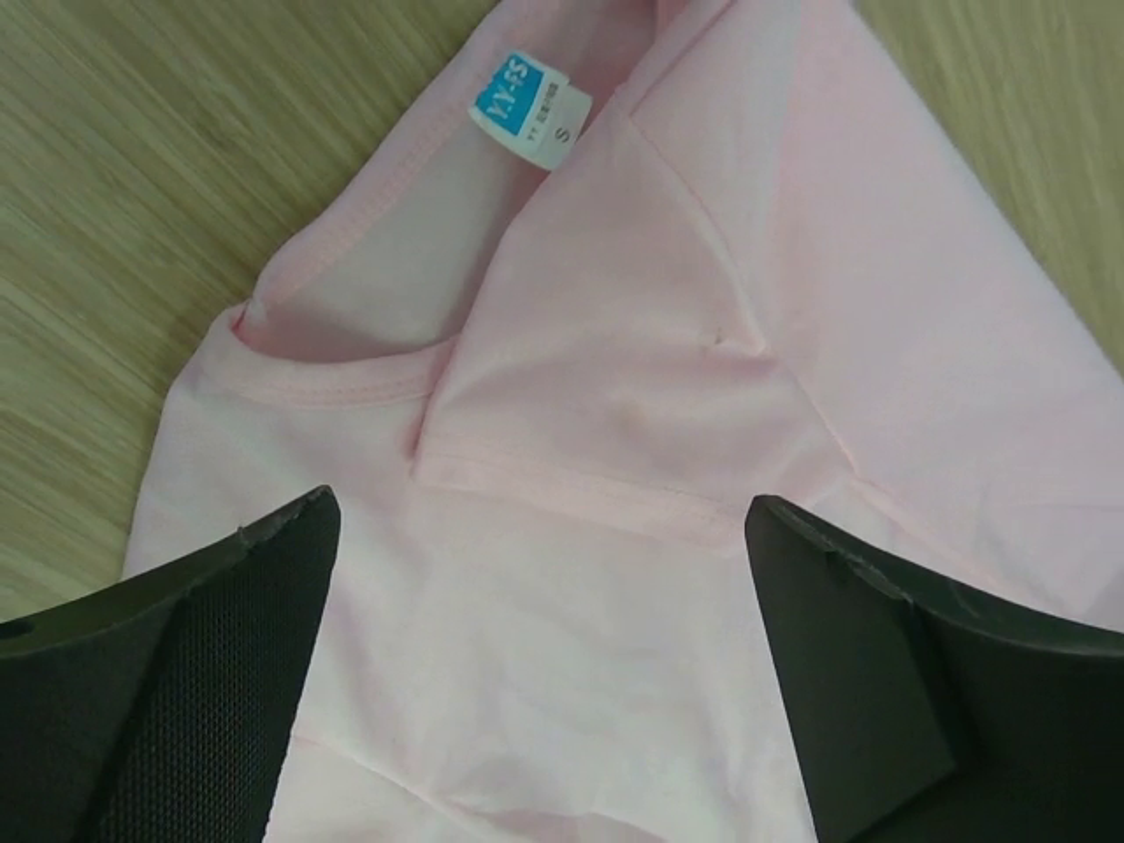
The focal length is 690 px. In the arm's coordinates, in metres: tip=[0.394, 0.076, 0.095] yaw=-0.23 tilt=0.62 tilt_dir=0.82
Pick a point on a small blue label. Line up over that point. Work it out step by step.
Small blue label: at (510, 95)
Spot straight below the gripper: (462, 399)
Error right in the image ≈ 0.015 m
Error up in the image ≈ 0.090 m
Image right, in the arm's axes = (cos(yaw), sin(yaw)) = (cos(-0.23), sin(-0.23)) = (0.974, -0.228)
Image up, in the arm's axes = (-sin(yaw), cos(yaw)) = (0.228, 0.974)
Move = error right · image right + error up · image up = 0.015 · (0.974, -0.228) + 0.090 · (0.228, 0.974) = (0.035, 0.084) m
Target = tip + move = (0.394, 0.076) + (0.035, 0.084) = (0.429, 0.160) m
Distance to move = √(0.035² + 0.084²) = 0.091 m
Lined up to begin with (within 0.02 m)? 0.091 ≥ 0.02, so no
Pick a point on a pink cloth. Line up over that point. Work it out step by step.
Pink cloth: at (545, 381)
Spot straight below the gripper: (462, 399)
Error right in the image ≈ 0.028 m
Error up in the image ≈ 0.003 m
Image right, in the arm's axes = (cos(yaw), sin(yaw)) = (cos(-0.23), sin(-0.23)) = (0.974, -0.228)
Image up, in the arm's axes = (-sin(yaw), cos(yaw)) = (0.228, 0.974)
Move = error right · image right + error up · image up = 0.028 · (0.974, -0.228) + 0.003 · (0.228, 0.974) = (0.028, -0.003) m
Target = tip + move = (0.394, 0.076) + (0.028, -0.003) = (0.422, 0.073) m
Distance to move = √(0.028² + (-0.003)²) = 0.028 m
Lined up to begin with (within 0.02 m)? 0.028 ≥ 0.02, so no
